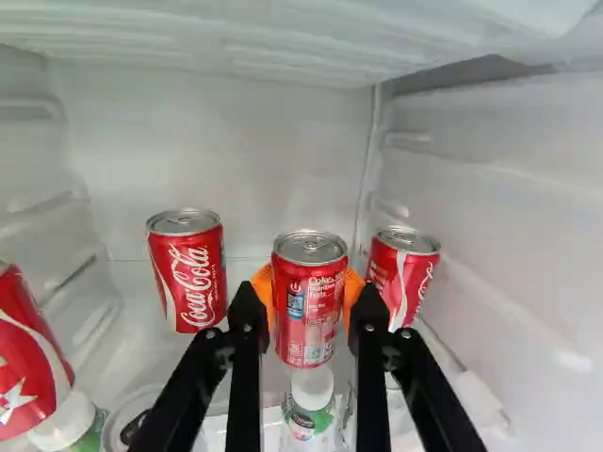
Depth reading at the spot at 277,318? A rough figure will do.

~160 millimetres

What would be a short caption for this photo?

Robot gripper handling soda cans in a fridge

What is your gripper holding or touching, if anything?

A red soda can

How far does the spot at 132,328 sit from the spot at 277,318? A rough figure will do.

~338 millimetres

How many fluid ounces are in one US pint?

16 fluid ounces

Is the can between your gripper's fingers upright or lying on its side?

Upright

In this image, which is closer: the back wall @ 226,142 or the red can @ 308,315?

The red can

